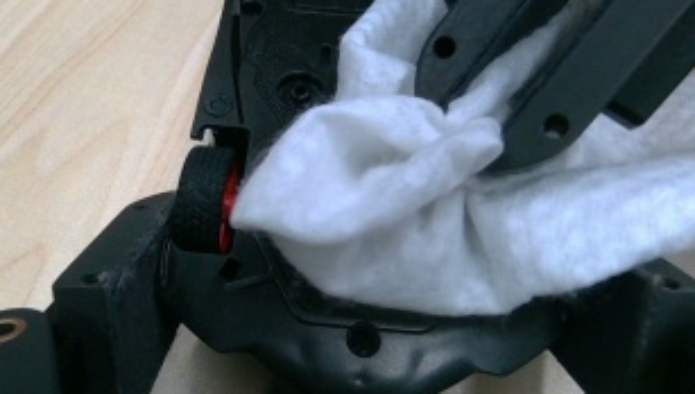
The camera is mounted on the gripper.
Find the distance between point (x=462, y=272) and the camera.
A. 5 inches
B. 3 inches
C. 18 inches
D. 9 inches
B

Estimate how far from the lens point (x=66, y=3) is.
A. 6 inches
B. 10 inches
A

Could you estimate how far point (x=146, y=44) is from the camera?
A. 3 inches
B. 6 inches
B

